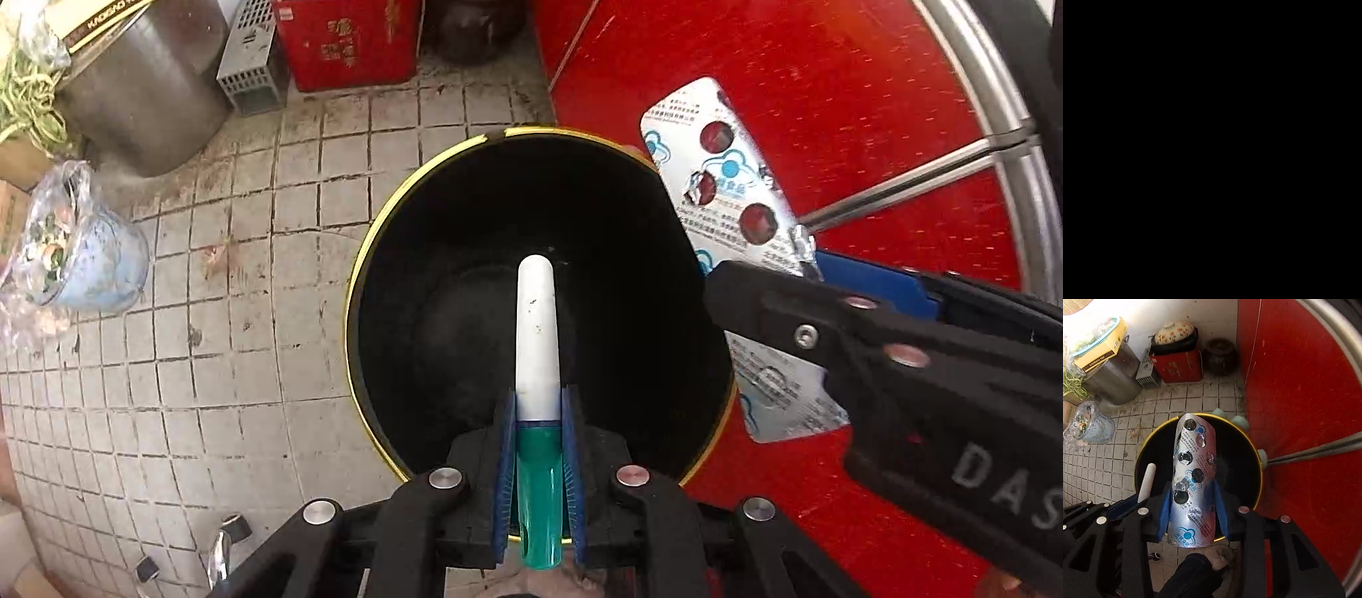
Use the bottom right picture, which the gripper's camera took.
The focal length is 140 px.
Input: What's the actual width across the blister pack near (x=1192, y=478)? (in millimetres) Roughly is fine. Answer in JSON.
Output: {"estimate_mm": 33}
